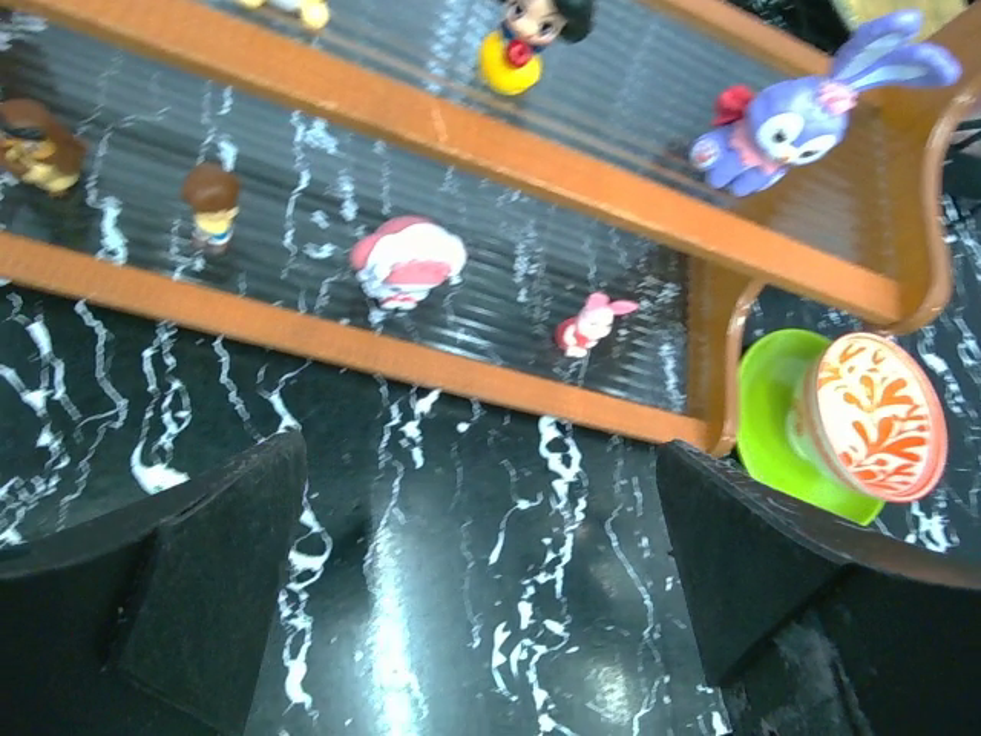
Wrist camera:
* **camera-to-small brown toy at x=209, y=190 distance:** 27 centimetres
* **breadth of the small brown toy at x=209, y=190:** 2 centimetres
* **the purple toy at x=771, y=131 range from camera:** 22 centimetres
